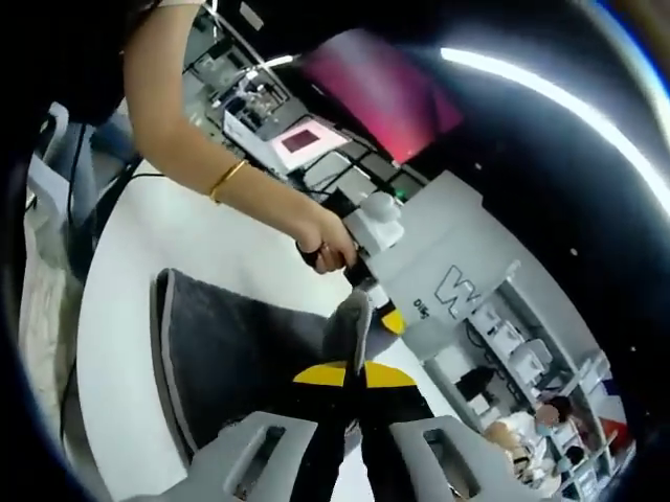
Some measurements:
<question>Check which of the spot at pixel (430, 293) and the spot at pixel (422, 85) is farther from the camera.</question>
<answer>The spot at pixel (430, 293)</answer>
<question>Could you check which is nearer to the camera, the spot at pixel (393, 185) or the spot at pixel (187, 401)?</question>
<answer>The spot at pixel (187, 401)</answer>
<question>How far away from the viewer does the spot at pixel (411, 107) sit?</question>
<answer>0.60 metres</answer>
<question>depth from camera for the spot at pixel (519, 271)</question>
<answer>2.23 metres</answer>
